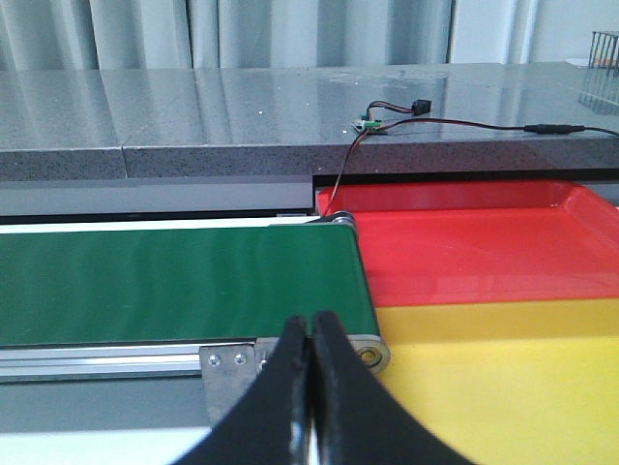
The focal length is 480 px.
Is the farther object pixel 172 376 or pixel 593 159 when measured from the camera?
pixel 593 159

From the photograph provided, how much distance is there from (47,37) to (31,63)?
0.223 feet

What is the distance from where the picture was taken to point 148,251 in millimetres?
386

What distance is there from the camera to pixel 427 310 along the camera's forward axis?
1.236ft

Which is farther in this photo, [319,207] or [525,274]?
[319,207]

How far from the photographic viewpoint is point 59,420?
0.315 metres

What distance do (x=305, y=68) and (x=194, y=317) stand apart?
32.58 inches

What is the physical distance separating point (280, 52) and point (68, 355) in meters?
0.913

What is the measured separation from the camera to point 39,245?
0.400 m

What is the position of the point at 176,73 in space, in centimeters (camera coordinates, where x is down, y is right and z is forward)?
(-31.2, -27.5, 101.1)

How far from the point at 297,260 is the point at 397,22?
2.752 feet

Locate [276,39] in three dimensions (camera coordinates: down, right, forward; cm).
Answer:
(-40.5, -6.8, 106.7)

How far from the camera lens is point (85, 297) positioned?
33.1 cm

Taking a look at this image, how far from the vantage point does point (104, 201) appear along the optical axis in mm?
594

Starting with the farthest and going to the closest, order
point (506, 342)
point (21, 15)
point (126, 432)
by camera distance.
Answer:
point (21, 15) → point (506, 342) → point (126, 432)

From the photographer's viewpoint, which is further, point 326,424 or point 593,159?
point 593,159

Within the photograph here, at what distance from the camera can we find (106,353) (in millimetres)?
288

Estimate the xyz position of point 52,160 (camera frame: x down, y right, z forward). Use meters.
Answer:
(-0.070, -0.293, 0.556)

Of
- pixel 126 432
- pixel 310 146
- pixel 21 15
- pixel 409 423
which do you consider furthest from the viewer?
pixel 21 15

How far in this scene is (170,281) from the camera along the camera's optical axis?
34.7 cm

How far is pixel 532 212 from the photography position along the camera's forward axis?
589mm

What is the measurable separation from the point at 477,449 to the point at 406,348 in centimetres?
9.6

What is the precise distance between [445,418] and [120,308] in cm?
22.6
